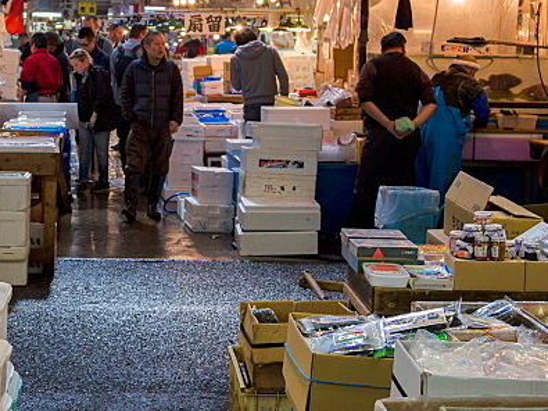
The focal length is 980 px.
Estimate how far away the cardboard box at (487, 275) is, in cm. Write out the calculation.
Opposite edges: (452, 275), (525, 276)
Real size ≈ 34.2 cm
Size in the image = √((525 - 452)² + (276 - 275)²) = 73 px
Depth = focal length · real size / size in the image = 980 · 34.2 / 73 = 459.1 cm
